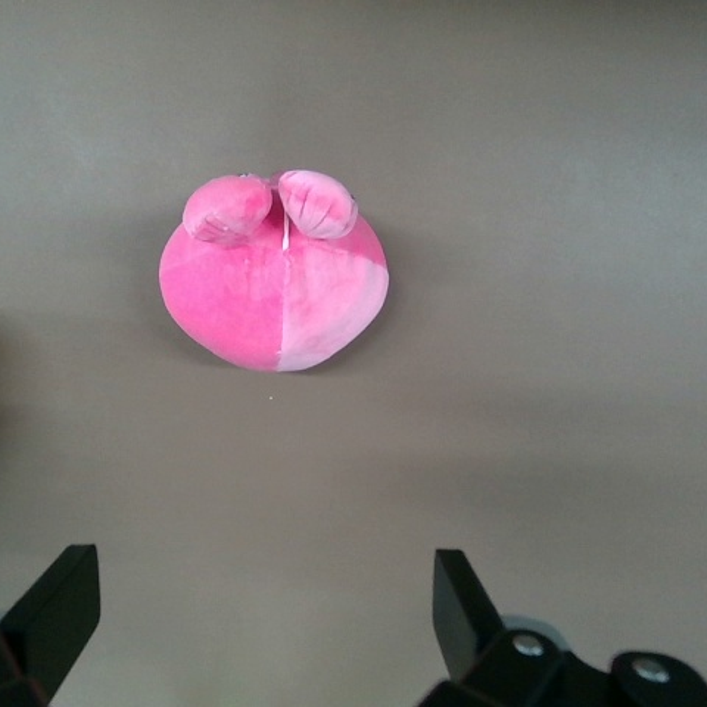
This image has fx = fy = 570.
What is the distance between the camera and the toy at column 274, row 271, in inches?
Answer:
15.9 in
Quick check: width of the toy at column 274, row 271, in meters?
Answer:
0.184 m
